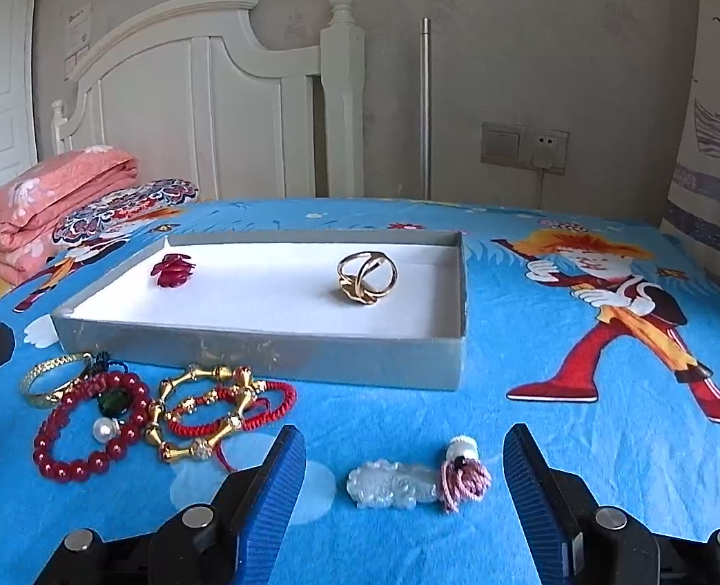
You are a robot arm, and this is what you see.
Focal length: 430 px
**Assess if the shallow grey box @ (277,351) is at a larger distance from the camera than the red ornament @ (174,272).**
Nope

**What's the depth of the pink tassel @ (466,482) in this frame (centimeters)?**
Approx. 15.0 centimeters

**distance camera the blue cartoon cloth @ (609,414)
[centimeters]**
Approx. 18.9 centimeters

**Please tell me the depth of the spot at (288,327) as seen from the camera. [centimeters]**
Approx. 28.6 centimeters

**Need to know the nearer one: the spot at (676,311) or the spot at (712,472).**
The spot at (712,472)

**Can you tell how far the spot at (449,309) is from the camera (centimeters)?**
Approx. 28.6 centimeters

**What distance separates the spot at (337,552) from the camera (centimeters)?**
Approx. 13.6 centimeters

